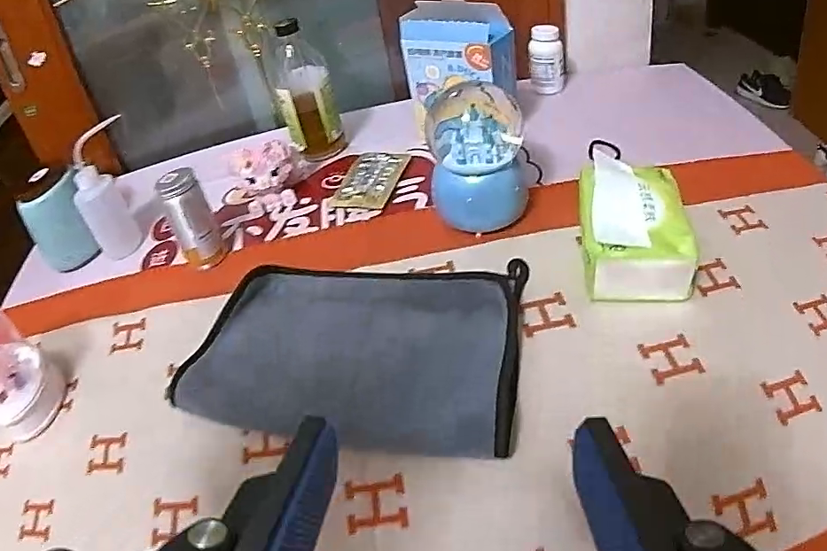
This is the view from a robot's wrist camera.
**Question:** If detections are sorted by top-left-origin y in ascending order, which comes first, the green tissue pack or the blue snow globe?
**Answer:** the blue snow globe

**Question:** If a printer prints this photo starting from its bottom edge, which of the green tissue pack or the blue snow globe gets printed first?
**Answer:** the green tissue pack

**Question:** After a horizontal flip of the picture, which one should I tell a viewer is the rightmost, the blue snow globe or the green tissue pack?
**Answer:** the blue snow globe

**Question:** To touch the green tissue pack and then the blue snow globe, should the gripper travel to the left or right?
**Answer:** left

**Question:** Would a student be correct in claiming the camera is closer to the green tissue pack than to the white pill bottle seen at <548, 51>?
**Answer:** yes

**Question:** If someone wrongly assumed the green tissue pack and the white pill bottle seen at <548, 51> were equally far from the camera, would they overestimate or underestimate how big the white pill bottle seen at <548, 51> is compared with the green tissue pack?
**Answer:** underestimate

